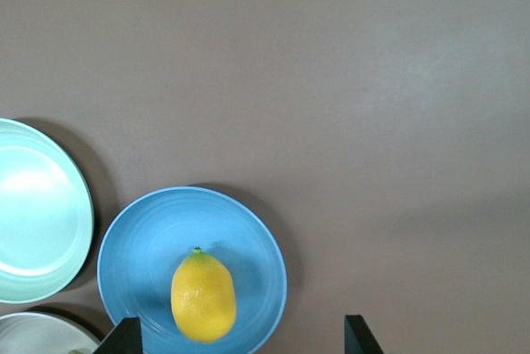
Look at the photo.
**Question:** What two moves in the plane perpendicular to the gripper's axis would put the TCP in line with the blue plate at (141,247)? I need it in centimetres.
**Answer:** left 12.3 cm / down 2.1 cm

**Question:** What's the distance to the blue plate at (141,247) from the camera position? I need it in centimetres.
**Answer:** 37.1 cm

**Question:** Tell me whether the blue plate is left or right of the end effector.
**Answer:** left

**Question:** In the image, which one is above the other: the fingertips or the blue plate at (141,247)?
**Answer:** the blue plate at (141,247)

